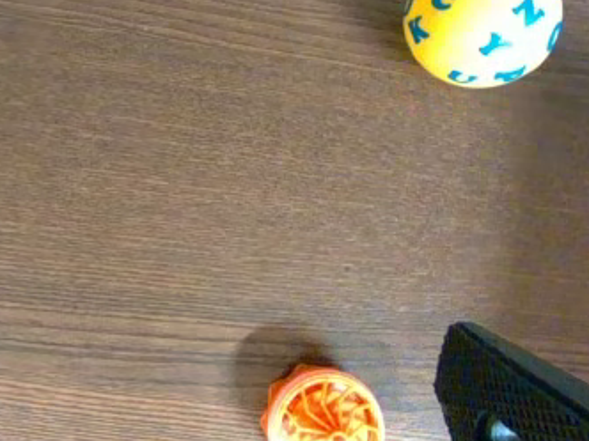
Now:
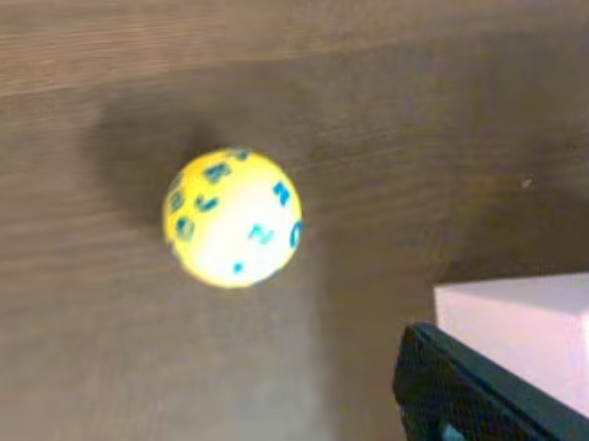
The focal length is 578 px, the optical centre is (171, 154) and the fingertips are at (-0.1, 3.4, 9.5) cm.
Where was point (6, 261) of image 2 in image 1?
[232, 17]
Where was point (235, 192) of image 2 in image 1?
out of view
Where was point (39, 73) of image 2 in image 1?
out of view
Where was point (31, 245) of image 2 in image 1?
[259, 10]
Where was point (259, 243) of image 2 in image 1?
[524, 22]
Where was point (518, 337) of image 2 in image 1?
out of view
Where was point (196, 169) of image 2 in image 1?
out of view
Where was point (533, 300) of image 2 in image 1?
out of view
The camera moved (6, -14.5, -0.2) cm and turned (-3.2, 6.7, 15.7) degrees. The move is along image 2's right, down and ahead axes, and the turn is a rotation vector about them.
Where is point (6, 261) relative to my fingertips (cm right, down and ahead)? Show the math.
In image 1: (232, 17)
Lens distortion: small
Corrected for the turn = (232, 17) rotated by (3.2, -6.7, -15.7) degrees = (121, -19)
Parallax in y = -19 - 261 = -280 px
Pixels from centre = -19 - 154 = -173 px
Depth = (focal length · move down - pixels from centre · move ahead) / parallax = (578 · (-14.5) - (-173) · (-0.2)) / (-280) = (-8381 - 34.6) / (-280) = -8415.6 / (-280) = 30.1 cm
Right of the camera = (x - centre x) · depth / focal length = (6 - 171) · 30.1 / 578 = -8.6 cm
Down from the camera = (y - centre y) · depth / focal length = (261 - 154) · 30.1 / 578 = 5.6 cm
Offset = (right, down, depth) - fingertips = (-8.6, 5.6, 30.1) - (-0.1, 3.4, 9.5) = (-8.5, 2.2, 20.6) cm
Between the fingers? no
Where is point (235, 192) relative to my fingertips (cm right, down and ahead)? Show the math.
In image 1: out of view, so can't triangulate
Depth by eye ≈ 25.6 cm
Right of the camera = (x - centre x) · depth / focal length = (235 - 171) · 25.6 / 578 = 2.8 cm
Down from the camera = (y - centre y) · depth / focal length = (192 - 154) · 25.6 / 578 = 1.7 cm
Offset = (right, down, depth) - fingertips = (2.8, 1.7, 25.6) - (-0.1, 3.4, 9.5) = (2.9, -1.7, 16.1) cm
Between the fingers? no
